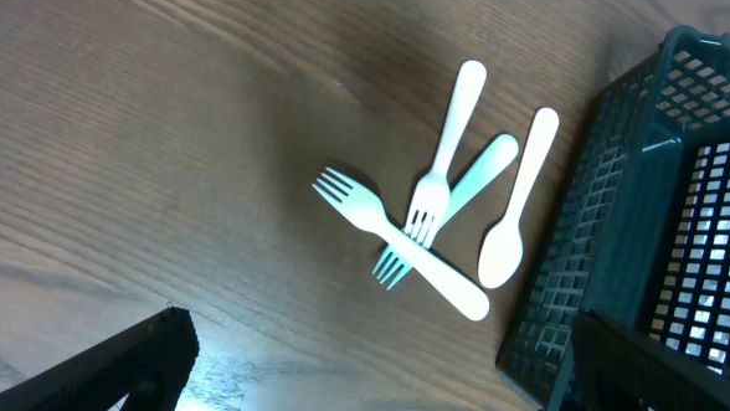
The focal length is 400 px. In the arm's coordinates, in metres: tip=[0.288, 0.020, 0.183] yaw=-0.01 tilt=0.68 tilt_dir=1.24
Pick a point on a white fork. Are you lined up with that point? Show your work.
White fork: at (432, 189)
Spot straight below the gripper: (308, 285)
Error right in the picture ≈ 0.087 m
Error up in the picture ≈ 0.069 m
Picture right, in the arm's axes = (cos(yaw), sin(yaw)) = (cos(-0.01), sin(-0.01)) = (1.000, -0.010)
Picture up, in the arm's axes = (-sin(yaw), cos(yaw)) = (0.010, 1.000)
Move = error right × picture right + error up × picture up = 0.087 × (1.000, -0.010) + 0.069 × (0.010, 1.000) = (0.088, 0.068) m
Goal = tip + move = (0.288, 0.020) + (0.088, 0.068) = (0.376, 0.088) m
Distance to move = √(0.088² + 0.068²) = 0.111 m
Lined up (within 0.02 m)? 0.111 ≥ 0.02, so no
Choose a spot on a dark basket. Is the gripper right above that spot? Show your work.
Dark basket: at (653, 255)
Spot straight below the gripper: (308, 285)
Error right in the picture ≈ 0.289 m
Error up in the picture ≈ 0.023 m
Picture right, in the arm's axes = (cos(yaw), sin(yaw)) = (cos(-0.01), sin(-0.01)) = (1.000, -0.010)
Picture up, in the arm's axes = (-sin(yaw), cos(yaw)) = (0.010, 1.000)
Move = error right × picture right + error up × picture up = 0.289 × (1.000, -0.010) + 0.023 × (0.010, 1.000) = (0.289, 0.020) m
Goal = tip + move = (0.288, 0.020) + (0.289, 0.020) = (0.577, 0.040) m
Distance to move = √(0.289² + 0.020²) = 0.290 m
Lined up (within 0.02 m)? 0.290 ≥ 0.02, so no
